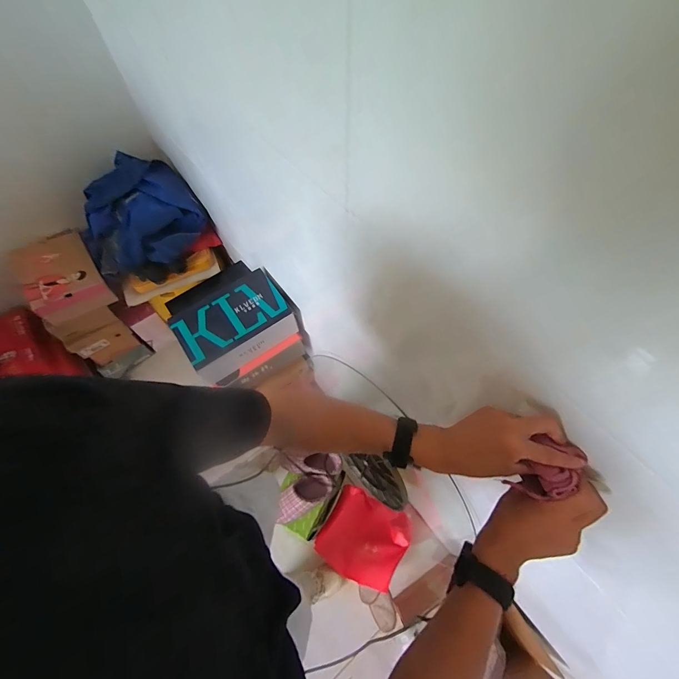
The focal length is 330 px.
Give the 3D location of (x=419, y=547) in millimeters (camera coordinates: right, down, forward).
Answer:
(323, 836, 1310)

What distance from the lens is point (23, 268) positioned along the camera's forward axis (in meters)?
1.356

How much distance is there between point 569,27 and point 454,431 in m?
0.614

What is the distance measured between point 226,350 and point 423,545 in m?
1.097

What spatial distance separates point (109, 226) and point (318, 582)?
1568 mm

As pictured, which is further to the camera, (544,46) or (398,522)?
(398,522)

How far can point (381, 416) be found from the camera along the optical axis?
1.341 feet

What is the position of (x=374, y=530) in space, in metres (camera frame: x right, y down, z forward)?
(0.141, 0.765, 1.305)

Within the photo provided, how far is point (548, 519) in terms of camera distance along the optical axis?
1.166 ft

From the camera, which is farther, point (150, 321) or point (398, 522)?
point (150, 321)

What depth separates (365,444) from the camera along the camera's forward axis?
1.327ft

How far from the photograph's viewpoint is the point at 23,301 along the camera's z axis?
4.454 feet

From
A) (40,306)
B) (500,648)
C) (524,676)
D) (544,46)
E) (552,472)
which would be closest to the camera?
(552,472)

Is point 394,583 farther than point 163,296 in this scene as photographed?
No

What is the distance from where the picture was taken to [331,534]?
4.410 ft

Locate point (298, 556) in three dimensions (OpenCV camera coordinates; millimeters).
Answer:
(-168, 881, 1320)

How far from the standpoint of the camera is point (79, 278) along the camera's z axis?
1.299 m

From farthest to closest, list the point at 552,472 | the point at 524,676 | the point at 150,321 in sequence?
the point at 150,321, the point at 524,676, the point at 552,472

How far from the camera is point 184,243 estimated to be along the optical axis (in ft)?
4.312

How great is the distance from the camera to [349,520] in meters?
1.355

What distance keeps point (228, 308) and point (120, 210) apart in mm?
688

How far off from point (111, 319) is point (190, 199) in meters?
0.662

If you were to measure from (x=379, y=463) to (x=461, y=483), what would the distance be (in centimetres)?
41.1
